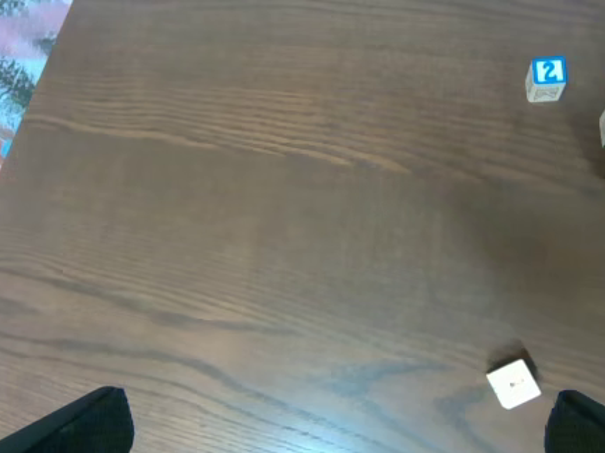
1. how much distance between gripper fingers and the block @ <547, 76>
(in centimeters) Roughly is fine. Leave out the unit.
44
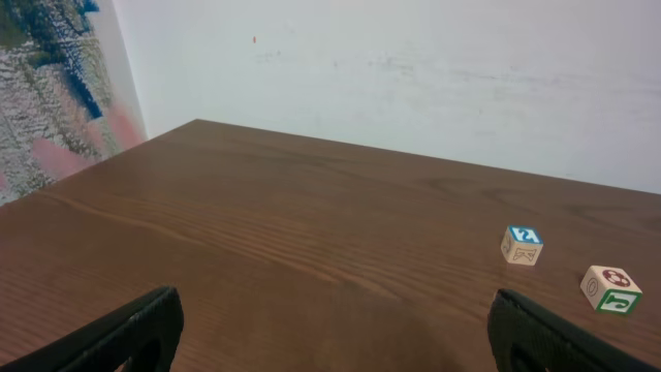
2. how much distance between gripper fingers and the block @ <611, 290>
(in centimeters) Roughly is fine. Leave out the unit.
33
